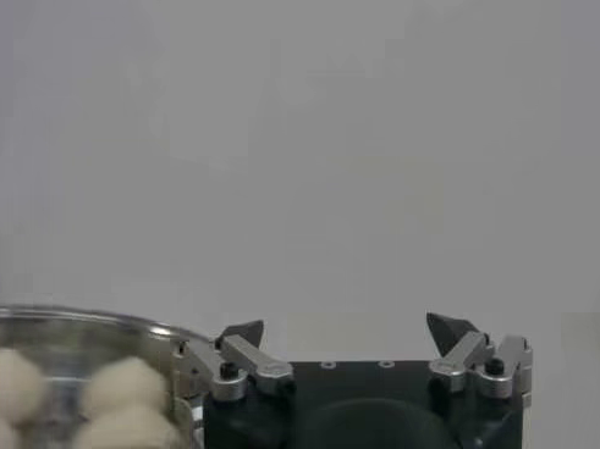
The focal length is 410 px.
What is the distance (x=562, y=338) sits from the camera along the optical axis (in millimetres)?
497

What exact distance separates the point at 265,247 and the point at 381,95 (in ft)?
0.954

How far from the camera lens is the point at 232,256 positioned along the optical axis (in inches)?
25.36

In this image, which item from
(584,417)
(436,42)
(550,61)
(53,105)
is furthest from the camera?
(53,105)

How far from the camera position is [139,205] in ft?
2.314

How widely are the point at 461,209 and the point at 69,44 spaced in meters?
0.776

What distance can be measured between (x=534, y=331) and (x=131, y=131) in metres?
0.710

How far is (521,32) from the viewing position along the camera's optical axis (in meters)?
0.557

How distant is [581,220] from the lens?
1.658ft

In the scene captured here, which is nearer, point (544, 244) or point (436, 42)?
point (544, 244)

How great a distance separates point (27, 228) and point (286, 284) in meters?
0.513

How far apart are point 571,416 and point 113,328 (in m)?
0.562

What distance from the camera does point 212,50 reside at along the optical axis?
0.711 m

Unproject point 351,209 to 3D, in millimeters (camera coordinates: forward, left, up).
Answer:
(599, -77, 23)

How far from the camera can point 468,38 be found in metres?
0.580

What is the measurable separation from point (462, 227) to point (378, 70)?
27.2 cm

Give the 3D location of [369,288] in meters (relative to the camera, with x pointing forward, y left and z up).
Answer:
(0.578, -0.101, -0.092)

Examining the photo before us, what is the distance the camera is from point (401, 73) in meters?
0.605

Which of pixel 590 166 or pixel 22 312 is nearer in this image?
pixel 22 312

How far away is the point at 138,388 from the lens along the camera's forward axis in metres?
0.388

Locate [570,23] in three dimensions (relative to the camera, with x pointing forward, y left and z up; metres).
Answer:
(0.538, -0.378, 0.281)

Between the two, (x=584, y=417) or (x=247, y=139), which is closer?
(x=584, y=417)

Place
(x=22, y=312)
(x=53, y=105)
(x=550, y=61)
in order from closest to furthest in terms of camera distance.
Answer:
(x=22, y=312) < (x=550, y=61) < (x=53, y=105)
